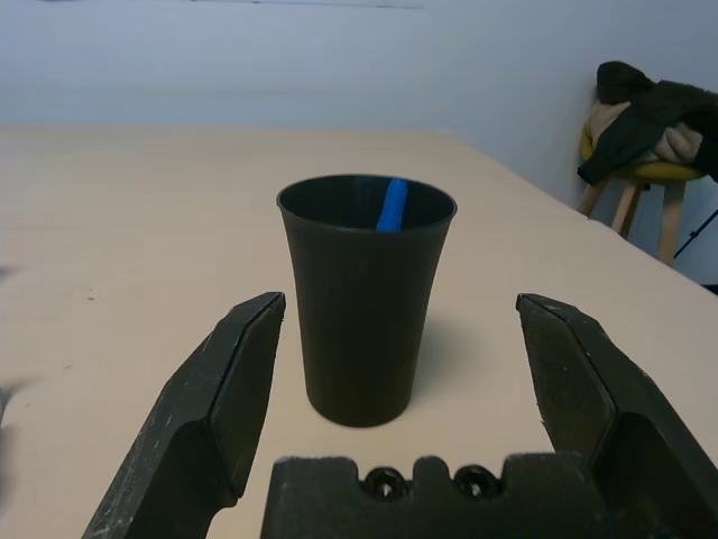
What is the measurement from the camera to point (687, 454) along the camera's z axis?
0.067 metres

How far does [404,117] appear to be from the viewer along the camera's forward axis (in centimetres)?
138.8

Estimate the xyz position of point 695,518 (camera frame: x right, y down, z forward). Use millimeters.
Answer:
(48, 36, 63)

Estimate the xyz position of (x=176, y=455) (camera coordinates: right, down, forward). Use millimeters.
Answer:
(-30, 31, 72)

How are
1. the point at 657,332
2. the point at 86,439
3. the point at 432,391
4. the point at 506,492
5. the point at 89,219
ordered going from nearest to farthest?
the point at 506,492, the point at 86,439, the point at 432,391, the point at 657,332, the point at 89,219

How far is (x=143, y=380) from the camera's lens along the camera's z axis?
25.3 cm

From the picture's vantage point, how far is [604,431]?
0.078 meters

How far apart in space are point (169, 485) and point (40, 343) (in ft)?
0.894

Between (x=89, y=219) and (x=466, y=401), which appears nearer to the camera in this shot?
(x=466, y=401)

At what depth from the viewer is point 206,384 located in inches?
3.24

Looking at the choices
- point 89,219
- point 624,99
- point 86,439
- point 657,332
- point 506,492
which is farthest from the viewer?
point 624,99

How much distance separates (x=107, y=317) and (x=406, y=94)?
1.232 metres

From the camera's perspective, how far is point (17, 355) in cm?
26.9

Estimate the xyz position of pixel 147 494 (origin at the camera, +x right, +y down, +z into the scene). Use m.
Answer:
(-0.031, 0.034, 0.064)

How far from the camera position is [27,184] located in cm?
57.7

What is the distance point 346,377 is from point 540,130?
1470mm

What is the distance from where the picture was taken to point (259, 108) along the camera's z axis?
52.33 inches

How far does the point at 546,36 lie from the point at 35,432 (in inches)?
60.15

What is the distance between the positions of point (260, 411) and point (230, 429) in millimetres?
18

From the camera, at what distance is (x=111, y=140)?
0.849m

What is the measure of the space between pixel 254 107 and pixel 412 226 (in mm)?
1231

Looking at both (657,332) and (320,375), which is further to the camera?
(657,332)

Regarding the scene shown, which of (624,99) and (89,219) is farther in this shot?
(624,99)
